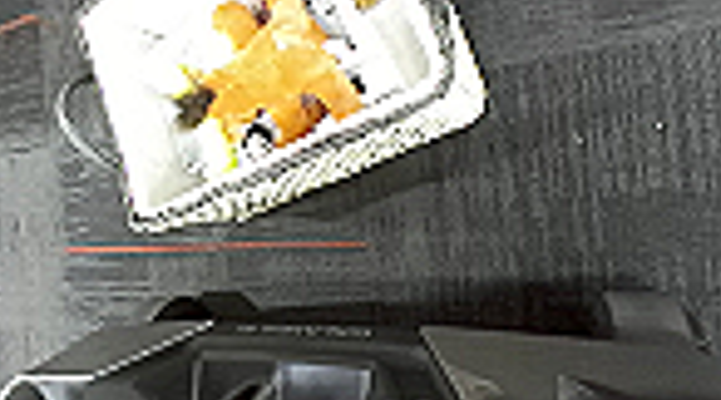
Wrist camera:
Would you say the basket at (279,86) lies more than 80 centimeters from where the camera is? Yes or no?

No

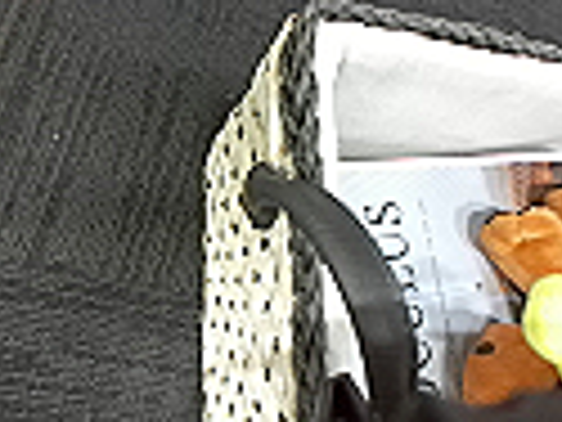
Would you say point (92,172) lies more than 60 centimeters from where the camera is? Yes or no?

No

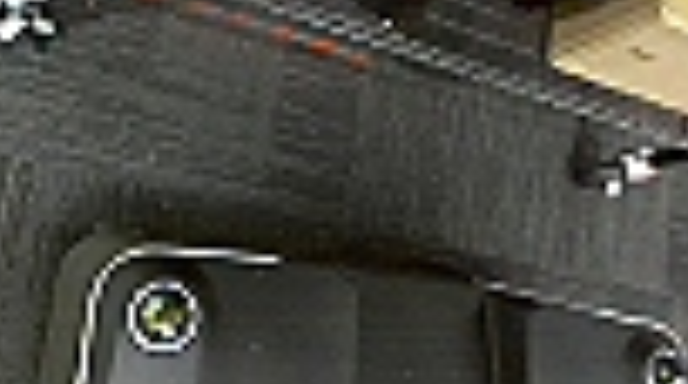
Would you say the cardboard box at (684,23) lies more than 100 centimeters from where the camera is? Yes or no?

No

